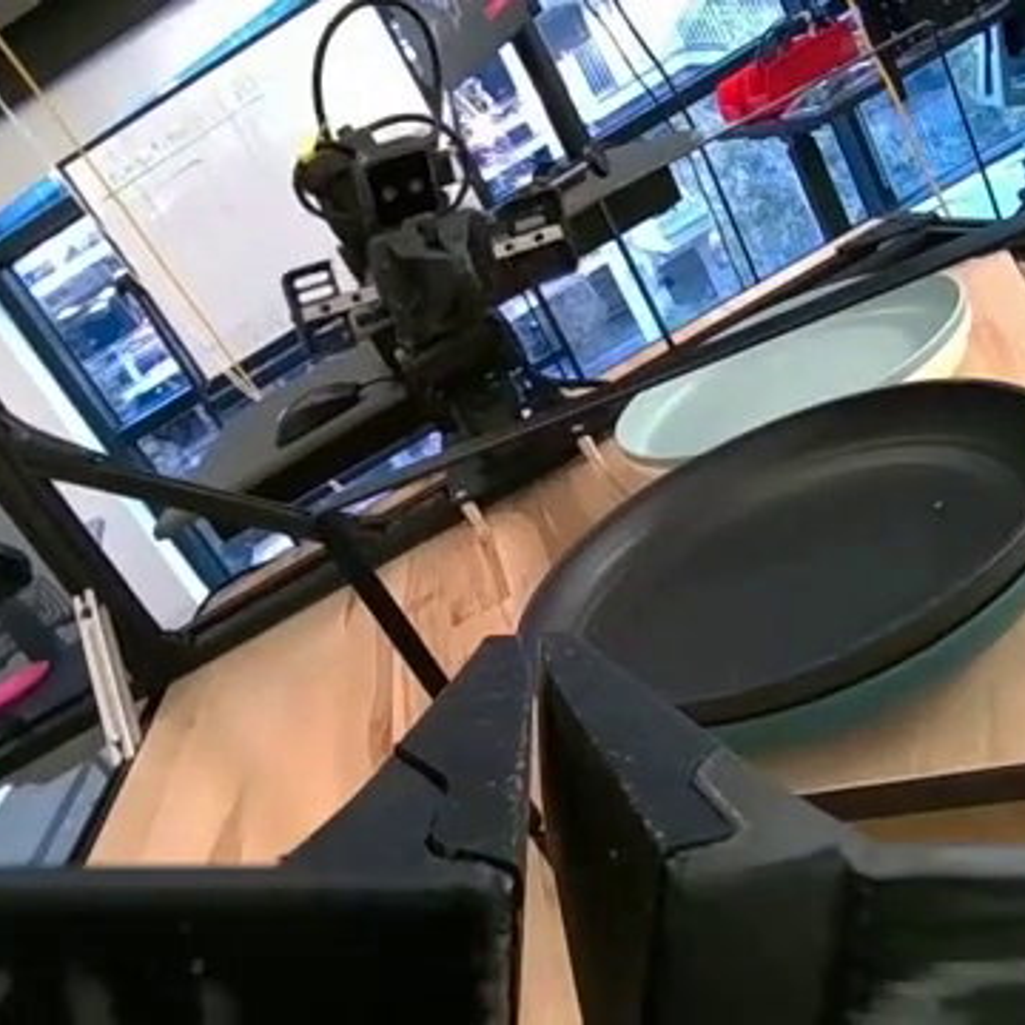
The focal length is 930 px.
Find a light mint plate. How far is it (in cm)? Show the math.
Position in the image: (838, 368)
Edge pixels: (617, 433), (968, 315)
Size in pixels = √((968 - 617)² + (433 - 315)²) = 370 px
Real size ≈ 18.5 cm
Depth = focal length · real size / size in pixels = 930 · 18.5 / 370 = 46.5 cm
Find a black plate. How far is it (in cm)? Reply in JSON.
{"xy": [807, 553], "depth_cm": 35.0}
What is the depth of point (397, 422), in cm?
109.4
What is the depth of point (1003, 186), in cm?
321.3
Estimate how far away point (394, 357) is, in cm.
75.0
